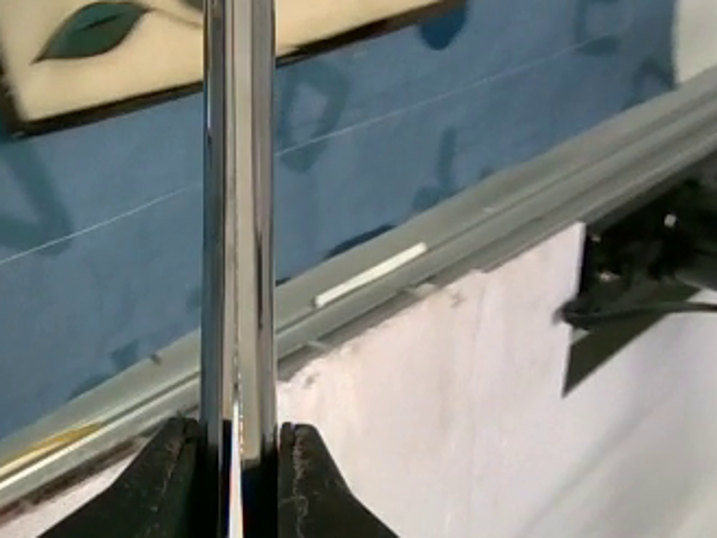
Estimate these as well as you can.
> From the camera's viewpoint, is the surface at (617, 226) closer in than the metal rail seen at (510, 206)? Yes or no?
No.
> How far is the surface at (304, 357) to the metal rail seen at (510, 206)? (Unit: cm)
14.5
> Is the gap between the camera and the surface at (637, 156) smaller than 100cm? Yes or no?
Yes.
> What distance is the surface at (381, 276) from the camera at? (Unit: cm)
39.4
